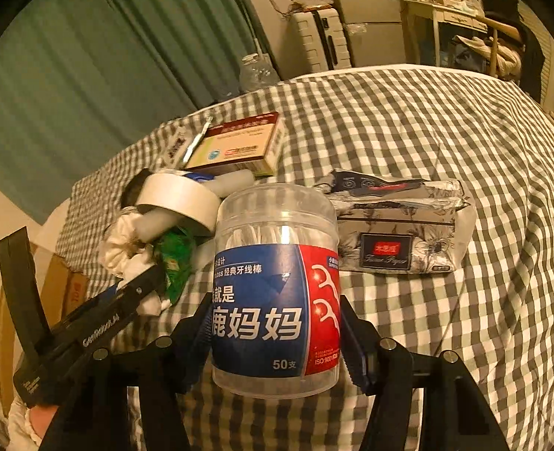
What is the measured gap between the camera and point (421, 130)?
0.195m

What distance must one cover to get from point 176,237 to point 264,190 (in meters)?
0.114

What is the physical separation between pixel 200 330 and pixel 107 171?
47.6 centimetres

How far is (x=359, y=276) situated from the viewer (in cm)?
15.7

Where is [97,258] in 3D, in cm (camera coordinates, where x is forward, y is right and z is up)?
(28.3, -29.1, -4.9)

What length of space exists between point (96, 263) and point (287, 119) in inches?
14.09

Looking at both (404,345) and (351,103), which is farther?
(351,103)

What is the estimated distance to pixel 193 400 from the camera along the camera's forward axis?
14.1 centimetres

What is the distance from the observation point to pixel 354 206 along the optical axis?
14.5 centimetres

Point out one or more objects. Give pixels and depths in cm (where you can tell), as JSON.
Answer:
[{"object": "clear floss-pick jar", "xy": [276, 305]}, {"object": "medicine box", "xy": [239, 146], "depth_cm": 22.7}]

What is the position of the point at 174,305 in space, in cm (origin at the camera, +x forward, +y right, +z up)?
(19.1, -9.7, -7.4)

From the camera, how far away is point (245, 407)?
5.10 inches

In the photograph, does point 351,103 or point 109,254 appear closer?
point 109,254

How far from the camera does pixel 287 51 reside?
1.411 meters

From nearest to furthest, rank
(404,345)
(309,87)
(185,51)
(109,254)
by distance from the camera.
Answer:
1. (404,345)
2. (109,254)
3. (309,87)
4. (185,51)

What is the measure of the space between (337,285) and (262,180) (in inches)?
6.20

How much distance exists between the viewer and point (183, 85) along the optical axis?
1.623 m

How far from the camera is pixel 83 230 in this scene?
0.342 m
